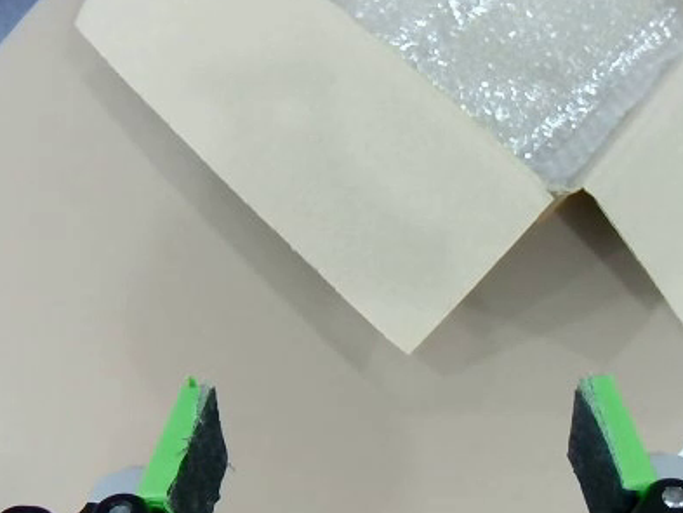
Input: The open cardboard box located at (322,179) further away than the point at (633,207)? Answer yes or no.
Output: yes
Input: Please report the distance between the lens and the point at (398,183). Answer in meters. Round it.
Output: 0.33
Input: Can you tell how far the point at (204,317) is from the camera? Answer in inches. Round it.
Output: 16
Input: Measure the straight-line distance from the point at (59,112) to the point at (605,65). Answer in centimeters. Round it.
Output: 40
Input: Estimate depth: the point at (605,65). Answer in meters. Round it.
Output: 0.39
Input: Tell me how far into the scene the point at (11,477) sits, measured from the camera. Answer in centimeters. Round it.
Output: 42
